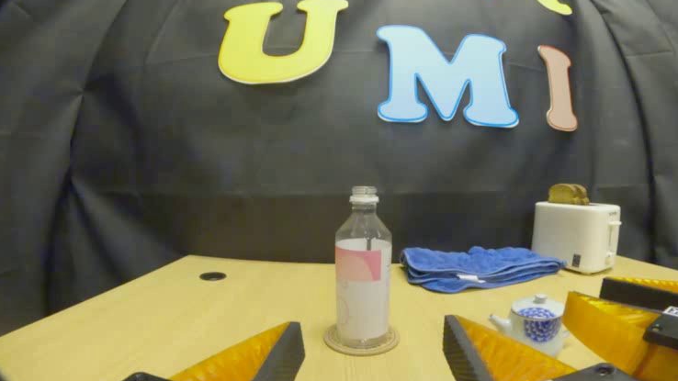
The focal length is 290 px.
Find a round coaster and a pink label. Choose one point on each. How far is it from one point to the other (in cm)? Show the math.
Round coaster: at (386, 345), depth: about 30.6 cm
Pink label: at (357, 263), depth: about 29.6 cm
Difference across the image: about 12.8 cm
Depth difference = 30.6 - 29.6 = 1.0 cm
Distance = sqrt(difference across the image^2 + depth difference^2) = sqrt(12.8^2 + 1.0^2) = 12.8 cm
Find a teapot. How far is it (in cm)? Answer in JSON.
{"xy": [533, 325], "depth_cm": 22.8}
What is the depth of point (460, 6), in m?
0.70
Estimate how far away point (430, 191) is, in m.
0.69
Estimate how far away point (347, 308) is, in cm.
30.1
